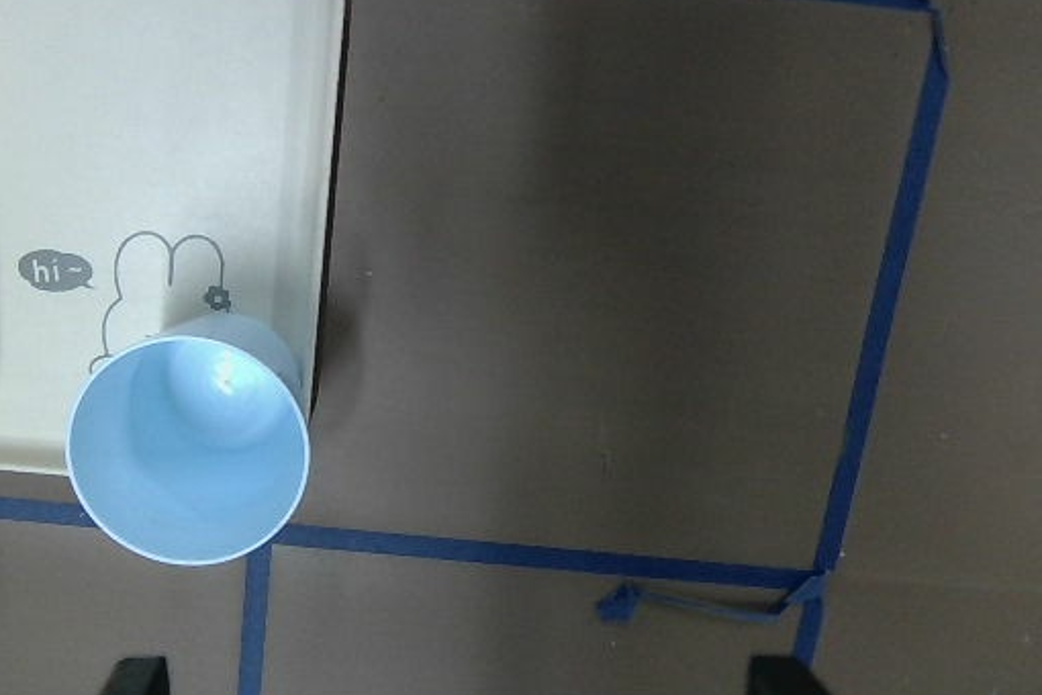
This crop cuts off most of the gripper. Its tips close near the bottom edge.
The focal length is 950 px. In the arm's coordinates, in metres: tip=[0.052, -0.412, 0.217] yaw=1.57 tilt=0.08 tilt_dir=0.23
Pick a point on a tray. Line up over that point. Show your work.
Tray: pixel (95, 172)
Spot straight below the gripper: (417, 371)
Offset right in the image ~ -0.121 m
Offset up in the image ~ 0.083 m
Image right, in the arm's axes = (cos(yaw), sin(yaw)) = (cos(1.57), sin(1.57)) = (0.001, 1.000)
Image up, in the arm's axes = (-sin(yaw), cos(yaw)) = (-1.000, 0.001)
Move = offset right * image right + offset up * image up = -0.121 * (0.001, 1.000) + 0.083 * (-1.000, 0.001) = (-0.083, -0.121) m
New position = tip + move = (0.052, -0.412) + (-0.083, -0.121) = (-0.031, -0.533) m
Distance to move = sqrt((-0.083)**2 + (-0.121)**2) = 0.147 m
Already lined up (within 0.02 m)? 0.147 >= 0.02, so no
